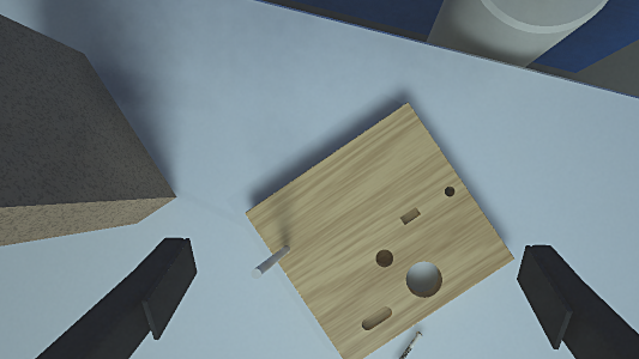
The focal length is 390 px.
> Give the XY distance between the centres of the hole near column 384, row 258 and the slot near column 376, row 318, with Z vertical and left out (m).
~0.037 m
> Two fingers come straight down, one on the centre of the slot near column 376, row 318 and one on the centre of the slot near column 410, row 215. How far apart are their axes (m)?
~0.066 m
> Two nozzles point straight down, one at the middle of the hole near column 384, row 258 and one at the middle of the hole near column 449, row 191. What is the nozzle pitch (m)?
~0.057 m
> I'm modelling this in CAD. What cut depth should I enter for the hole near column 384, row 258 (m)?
~0.011 m
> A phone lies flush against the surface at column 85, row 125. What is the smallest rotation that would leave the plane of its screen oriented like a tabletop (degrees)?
~90 deg
